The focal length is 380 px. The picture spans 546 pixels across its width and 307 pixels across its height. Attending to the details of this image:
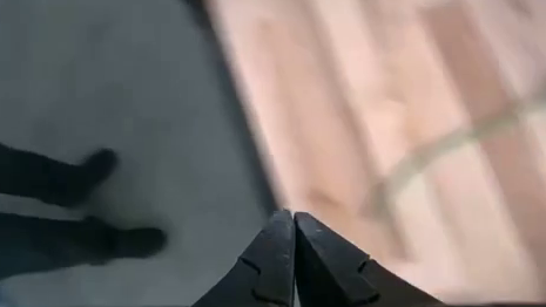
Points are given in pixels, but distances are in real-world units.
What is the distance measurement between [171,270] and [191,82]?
621 mm

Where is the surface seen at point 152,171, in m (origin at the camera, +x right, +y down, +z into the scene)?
(-0.401, 0.061, 1.255)

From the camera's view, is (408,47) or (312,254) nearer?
(312,254)

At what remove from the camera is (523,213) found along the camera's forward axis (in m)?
0.335

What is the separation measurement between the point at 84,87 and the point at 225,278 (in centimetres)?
143.7

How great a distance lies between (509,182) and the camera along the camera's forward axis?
1.112 feet

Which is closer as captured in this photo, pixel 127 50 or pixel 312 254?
pixel 312 254

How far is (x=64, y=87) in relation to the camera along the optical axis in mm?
1330

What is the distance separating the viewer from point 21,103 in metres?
1.347

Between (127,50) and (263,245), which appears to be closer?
(263,245)

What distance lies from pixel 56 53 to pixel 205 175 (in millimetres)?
722

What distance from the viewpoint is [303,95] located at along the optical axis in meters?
0.374

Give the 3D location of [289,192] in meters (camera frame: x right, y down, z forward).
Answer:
(0.016, 0.038, 0.367)

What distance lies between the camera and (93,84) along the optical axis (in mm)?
1315

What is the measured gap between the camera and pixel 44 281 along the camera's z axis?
49.61 inches

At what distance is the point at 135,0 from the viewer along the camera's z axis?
51.95 inches

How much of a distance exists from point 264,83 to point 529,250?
282 millimetres
